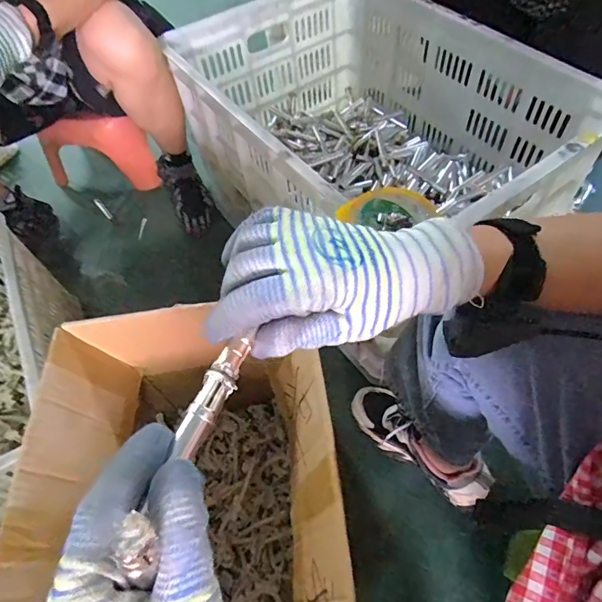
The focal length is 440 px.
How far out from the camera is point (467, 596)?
2.096 feet

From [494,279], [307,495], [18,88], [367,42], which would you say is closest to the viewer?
[494,279]

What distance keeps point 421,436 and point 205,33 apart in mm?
797

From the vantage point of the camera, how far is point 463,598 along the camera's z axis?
0.639 m

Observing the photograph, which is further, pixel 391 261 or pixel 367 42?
pixel 367 42

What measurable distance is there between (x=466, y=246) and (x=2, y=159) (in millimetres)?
1357

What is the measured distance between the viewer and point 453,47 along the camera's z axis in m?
0.785

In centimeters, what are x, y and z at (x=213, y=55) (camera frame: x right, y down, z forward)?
(-16.7, -47.5, 84.3)

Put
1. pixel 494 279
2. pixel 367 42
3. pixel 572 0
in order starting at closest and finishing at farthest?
pixel 494 279 → pixel 572 0 → pixel 367 42

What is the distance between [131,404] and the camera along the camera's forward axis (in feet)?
1.918

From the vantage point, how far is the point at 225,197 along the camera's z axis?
1.022 meters

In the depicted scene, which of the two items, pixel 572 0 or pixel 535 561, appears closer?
pixel 535 561

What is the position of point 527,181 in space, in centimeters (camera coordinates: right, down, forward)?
(28.1, -14.9, 52.8)

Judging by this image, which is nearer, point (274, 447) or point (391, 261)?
point (391, 261)

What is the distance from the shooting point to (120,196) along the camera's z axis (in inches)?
44.48

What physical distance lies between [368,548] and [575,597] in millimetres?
406

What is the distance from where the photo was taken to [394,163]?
88.7cm

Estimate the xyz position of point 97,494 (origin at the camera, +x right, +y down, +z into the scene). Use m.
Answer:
(-0.088, 0.084, 0.194)

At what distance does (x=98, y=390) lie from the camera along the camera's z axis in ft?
1.725

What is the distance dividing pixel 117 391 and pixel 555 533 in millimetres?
492

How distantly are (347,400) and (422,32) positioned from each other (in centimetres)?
71.8

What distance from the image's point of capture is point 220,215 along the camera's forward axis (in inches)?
42.42

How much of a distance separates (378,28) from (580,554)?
3.228 feet
